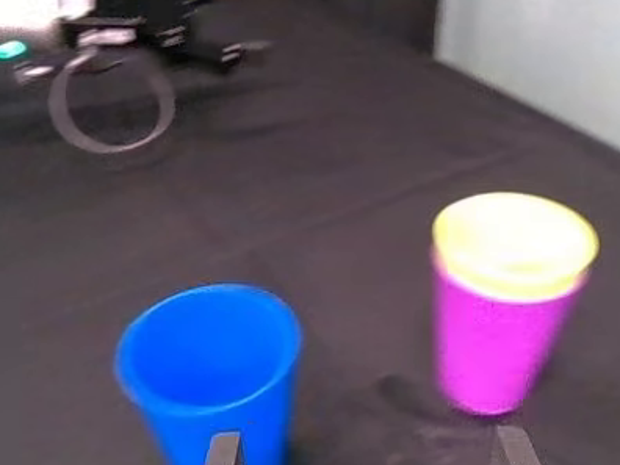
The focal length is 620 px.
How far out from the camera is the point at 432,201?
1.499 ft

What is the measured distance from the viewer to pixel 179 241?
41.8cm

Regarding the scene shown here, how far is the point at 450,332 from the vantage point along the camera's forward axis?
0.278 m

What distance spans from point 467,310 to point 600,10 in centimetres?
69.2

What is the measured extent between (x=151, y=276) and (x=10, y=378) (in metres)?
0.100

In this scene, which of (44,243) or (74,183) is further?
(74,183)

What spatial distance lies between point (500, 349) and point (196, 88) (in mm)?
460

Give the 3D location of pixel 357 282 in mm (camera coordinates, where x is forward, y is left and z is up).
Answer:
(381, -30, -31)

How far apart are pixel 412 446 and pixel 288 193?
0.233 meters

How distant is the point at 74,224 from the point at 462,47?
80.1 cm

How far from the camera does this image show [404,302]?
0.365m

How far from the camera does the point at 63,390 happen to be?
1.029ft

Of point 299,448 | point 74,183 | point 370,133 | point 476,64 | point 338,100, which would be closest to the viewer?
point 299,448

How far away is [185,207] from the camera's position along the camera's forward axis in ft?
1.486

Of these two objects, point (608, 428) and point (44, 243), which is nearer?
point (608, 428)

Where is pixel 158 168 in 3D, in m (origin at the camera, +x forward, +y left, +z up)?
(0.499, 0.120, 0.051)

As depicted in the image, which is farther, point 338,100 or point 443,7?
point 443,7

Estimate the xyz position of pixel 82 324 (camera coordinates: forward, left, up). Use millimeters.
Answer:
(353, 130, -53)

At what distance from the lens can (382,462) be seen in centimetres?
27.7

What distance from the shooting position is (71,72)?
49.6 centimetres

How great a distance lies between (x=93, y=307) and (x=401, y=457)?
0.200 metres

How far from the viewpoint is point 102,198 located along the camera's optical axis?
463 millimetres

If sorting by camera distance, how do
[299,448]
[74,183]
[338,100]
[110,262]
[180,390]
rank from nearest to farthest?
[180,390]
[299,448]
[110,262]
[74,183]
[338,100]
